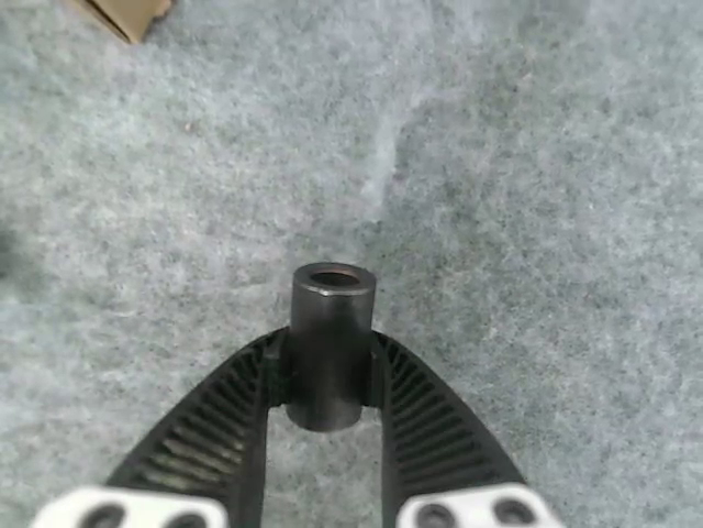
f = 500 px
Q: Is the distance from the camera to the point at x=644, y=130 greater than the distance to the held sleeve at x=328, y=314?
(1) Yes (2) No
A: (1)
Q: Checking: how far is the point at x=125, y=161 from my camera right now?
(1) 21.9 centimetres (2) 13.6 centimetres
A: (2)
Q: Please tell me the depth of the point at x=691, y=222 as seen from the camera.
(1) 14.9 centimetres (2) 7.4 centimetres
A: (1)
Q: Which one is less deep in the scene, the point at x=163, y=438 or the point at x=171, y=293?
(1) the point at x=163, y=438 (2) the point at x=171, y=293
A: (1)
Q: If you stretched a string from the point at x=163, y=438 straight to the held sleeve at x=328, y=314, how long would it be?
(1) 7.3 centimetres (2) 2.3 centimetres (3) 4.1 centimetres
A: (3)
Q: How far back from the lens is the point at x=238, y=206?
(1) 13.9 centimetres (2) 7.3 centimetres (3) 26.4 centimetres (4) 50.2 centimetres
A: (1)
Q: Where along the depth axis is the point at x=637, y=114, counting from the camera?
(1) 7.1 centimetres (2) 14.5 centimetres
A: (2)
